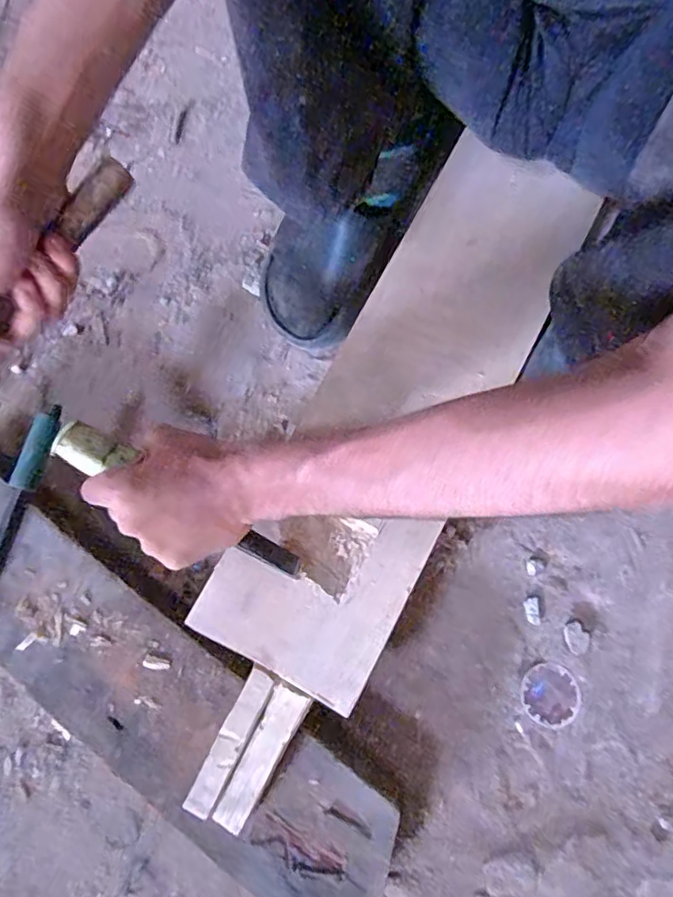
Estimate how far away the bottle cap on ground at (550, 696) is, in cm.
54.3
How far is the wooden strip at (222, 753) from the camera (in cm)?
41.5
